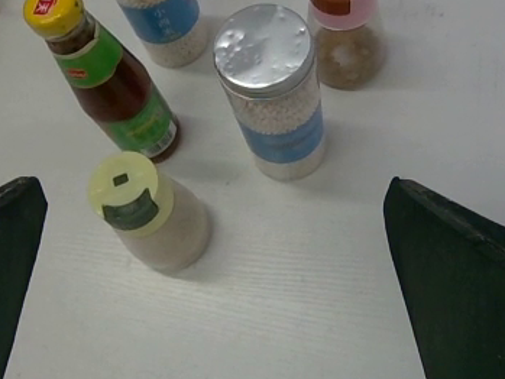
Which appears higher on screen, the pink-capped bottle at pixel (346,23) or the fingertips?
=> the pink-capped bottle at pixel (346,23)
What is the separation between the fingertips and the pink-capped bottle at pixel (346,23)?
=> 27.2 centimetres
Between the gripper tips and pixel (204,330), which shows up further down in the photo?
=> pixel (204,330)
